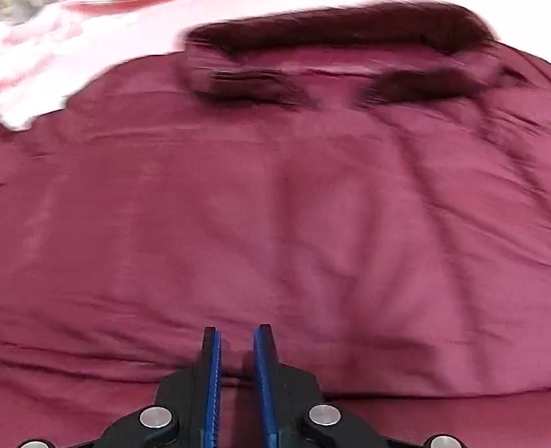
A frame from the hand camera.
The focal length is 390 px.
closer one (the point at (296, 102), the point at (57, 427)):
The point at (57, 427).
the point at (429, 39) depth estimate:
0.259m.
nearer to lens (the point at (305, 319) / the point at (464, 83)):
The point at (305, 319).
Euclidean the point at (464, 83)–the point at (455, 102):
0.014m.
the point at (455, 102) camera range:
0.201m.
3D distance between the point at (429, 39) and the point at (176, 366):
0.275m.
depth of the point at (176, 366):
0.129m.
